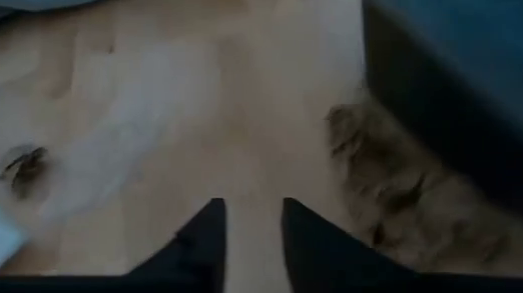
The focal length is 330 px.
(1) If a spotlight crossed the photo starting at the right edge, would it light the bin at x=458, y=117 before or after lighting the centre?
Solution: Before.
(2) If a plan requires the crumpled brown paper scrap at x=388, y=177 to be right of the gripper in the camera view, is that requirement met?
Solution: Yes.
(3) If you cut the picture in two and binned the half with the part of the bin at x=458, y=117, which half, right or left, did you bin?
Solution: Right.
